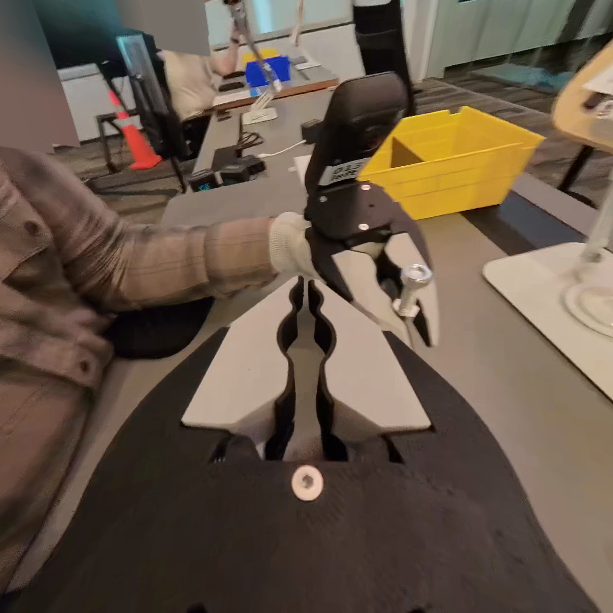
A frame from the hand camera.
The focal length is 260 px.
So how far away from us is the bolt located at (x=413, y=281) in this picture? 15.7 cm
Please report the distance between the lens and the point at (x=430, y=541). 4.3 cm
Depth of the point at (x=580, y=426) from the viewer? 22.2 cm
Give me the depth of the plaid sleeve located at (x=132, y=259). 33.2 cm
